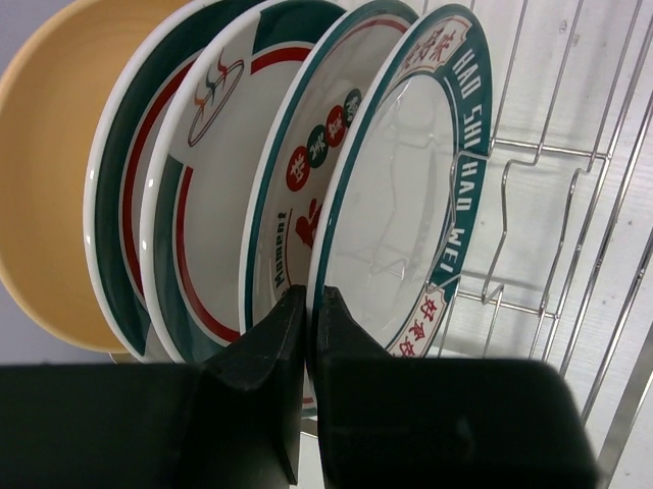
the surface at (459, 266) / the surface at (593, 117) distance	130 millimetres.
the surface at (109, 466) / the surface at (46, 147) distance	178 millimetres.
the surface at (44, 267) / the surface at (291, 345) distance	138 millimetres.
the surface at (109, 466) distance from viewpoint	29 millimetres.
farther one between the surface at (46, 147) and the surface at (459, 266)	The surface at (459, 266).
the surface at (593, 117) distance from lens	259 millimetres.
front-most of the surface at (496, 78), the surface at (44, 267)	The surface at (44, 267).
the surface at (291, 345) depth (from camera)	93 millimetres.
